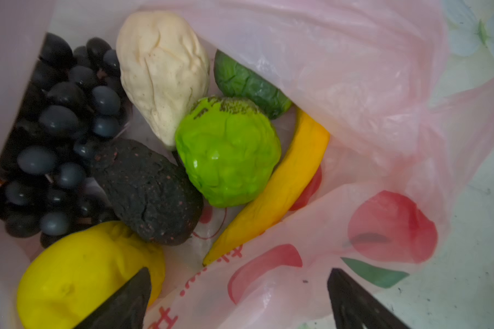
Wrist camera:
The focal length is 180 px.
(1) Looking through the gripper camera, what's the vertical distance between the gripper's aim line and the bumpy green fruit at (x=227, y=142)? Report lengths in centimetres. A rough figure will do. Return JSON. Use signs: + is down.
Solution: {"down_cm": -6}
(2) Looking through the gripper camera, what's the vertical distance between the gripper's aim line and the dark fruit at (x=56, y=50)? Report lengths in centimetres. A rough figure will do. Return JSON. Count down as positive.
Solution: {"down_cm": -10}
(3) The gripper needs to line up with the dark fruit at (x=56, y=50); what side-to-side move does that take? Report lengths in centimetres. A rough figure will do. Return JSON. Count right as positive.
Solution: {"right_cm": -13}
